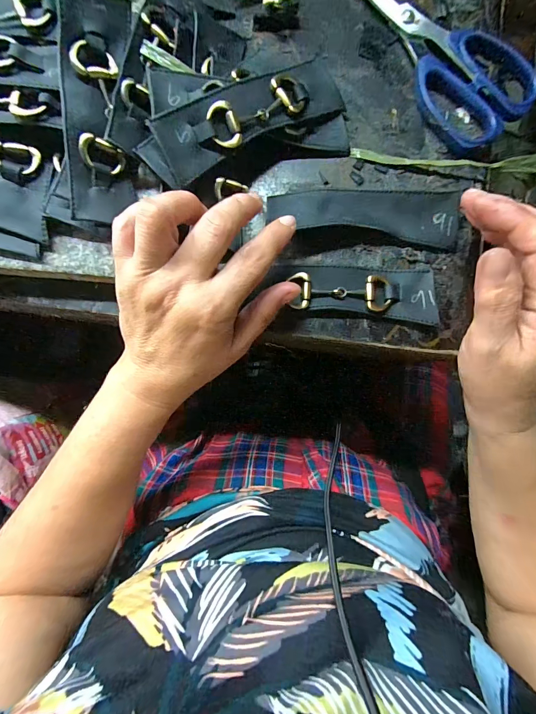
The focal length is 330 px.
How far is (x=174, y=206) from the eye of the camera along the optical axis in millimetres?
170

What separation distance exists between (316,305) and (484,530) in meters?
0.240

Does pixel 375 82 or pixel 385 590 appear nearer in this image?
pixel 385 590

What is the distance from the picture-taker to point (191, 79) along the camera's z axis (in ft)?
0.677

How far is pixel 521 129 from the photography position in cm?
97.8

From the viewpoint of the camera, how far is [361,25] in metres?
0.250

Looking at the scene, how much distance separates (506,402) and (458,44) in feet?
0.849

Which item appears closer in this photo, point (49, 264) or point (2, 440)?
point (49, 264)

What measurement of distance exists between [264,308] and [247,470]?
17.5 centimetres

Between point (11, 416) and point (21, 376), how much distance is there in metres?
0.087

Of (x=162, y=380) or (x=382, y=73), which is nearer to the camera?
(x=162, y=380)

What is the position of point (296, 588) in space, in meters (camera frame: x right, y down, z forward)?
(0.018, 0.149, 0.211)

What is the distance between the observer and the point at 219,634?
0.184m

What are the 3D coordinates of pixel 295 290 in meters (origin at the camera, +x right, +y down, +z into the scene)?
(0.018, -0.042, 0.209)

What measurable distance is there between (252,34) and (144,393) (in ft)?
0.909

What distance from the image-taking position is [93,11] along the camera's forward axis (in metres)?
0.192

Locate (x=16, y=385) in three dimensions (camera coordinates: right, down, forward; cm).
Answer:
(-30.7, 3.4, 40.1)

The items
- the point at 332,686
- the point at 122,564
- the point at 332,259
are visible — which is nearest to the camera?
the point at 332,686

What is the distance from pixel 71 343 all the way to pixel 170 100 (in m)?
0.353

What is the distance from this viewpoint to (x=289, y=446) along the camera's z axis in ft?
1.123

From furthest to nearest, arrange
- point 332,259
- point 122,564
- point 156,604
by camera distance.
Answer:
1. point 122,564
2. point 332,259
3. point 156,604

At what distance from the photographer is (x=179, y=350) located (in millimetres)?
198

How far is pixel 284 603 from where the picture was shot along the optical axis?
20.1 cm
